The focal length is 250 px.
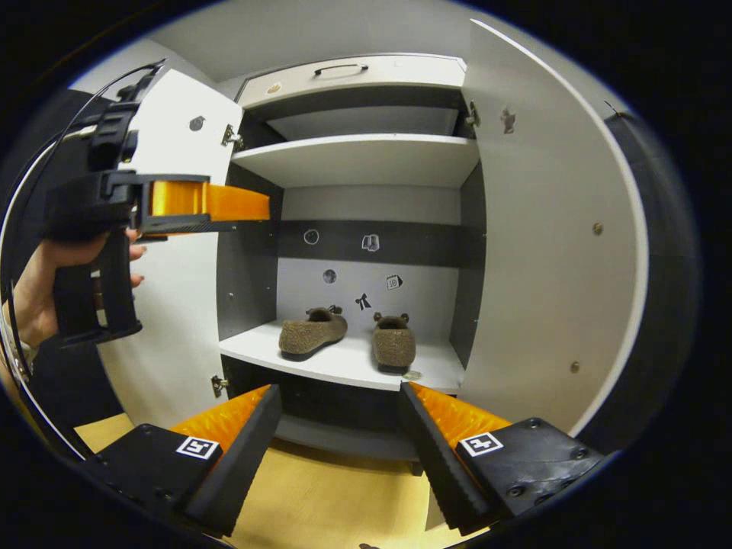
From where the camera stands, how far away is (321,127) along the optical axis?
547 mm

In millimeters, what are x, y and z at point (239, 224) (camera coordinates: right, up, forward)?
(-275, 128, 476)

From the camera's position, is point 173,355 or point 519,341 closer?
point 519,341

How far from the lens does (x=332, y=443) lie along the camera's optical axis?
37.4cm

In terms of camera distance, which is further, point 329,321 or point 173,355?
point 329,321

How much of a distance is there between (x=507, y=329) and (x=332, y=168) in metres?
0.497

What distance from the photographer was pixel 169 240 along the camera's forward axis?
0.948ft

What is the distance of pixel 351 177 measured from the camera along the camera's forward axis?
56.4 cm

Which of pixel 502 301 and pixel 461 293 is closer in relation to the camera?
pixel 502 301

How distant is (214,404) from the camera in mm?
363

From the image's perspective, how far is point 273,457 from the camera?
0.391 m

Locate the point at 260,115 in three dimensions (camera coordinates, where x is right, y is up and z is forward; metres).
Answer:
(-0.241, 0.448, 0.433)

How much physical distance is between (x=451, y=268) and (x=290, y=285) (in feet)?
1.438

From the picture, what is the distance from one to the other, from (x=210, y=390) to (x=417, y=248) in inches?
23.86

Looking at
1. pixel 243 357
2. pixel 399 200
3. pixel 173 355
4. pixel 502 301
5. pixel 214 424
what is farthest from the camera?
pixel 399 200

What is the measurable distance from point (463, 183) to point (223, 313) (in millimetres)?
655

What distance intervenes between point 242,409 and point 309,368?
0.298 m

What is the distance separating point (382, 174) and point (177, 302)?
52.9cm

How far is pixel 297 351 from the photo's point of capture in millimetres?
396

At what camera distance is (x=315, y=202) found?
2.124 feet

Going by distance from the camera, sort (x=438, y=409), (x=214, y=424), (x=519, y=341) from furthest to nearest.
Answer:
(x=519, y=341) → (x=438, y=409) → (x=214, y=424)

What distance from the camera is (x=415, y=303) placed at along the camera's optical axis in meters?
0.616

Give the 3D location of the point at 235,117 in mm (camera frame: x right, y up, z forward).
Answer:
(-272, 405, 374)
